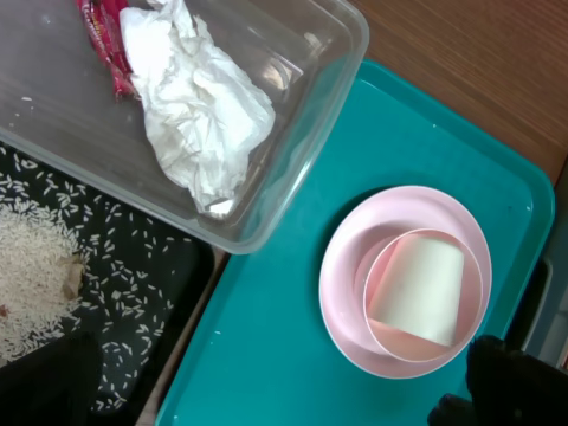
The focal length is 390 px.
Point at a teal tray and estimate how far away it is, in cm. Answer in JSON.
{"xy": [265, 374], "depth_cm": 35.9}
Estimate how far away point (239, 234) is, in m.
0.331
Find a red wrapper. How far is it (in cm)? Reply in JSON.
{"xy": [104, 27], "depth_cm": 27.3}
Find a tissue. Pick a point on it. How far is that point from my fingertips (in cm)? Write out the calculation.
Where the fingertips would meet: pixel (283, 350), depth ~ 9.5 cm
Tissue: pixel (207, 110), depth ~ 30.0 cm
Forward = object depth - fingertip depth = 30.0 - 9.5 = 20.5 cm
Right of the fingertips ~ -6.1 cm
Down from the fingertips ~ -11.5 cm
Distance = sqrt(forward**2 + right**2 + down**2) = sqrt(20.5**2 + (-6.1)**2 + (-11.5)**2) = 24.3 cm
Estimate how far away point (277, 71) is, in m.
0.347
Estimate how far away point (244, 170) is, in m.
0.329
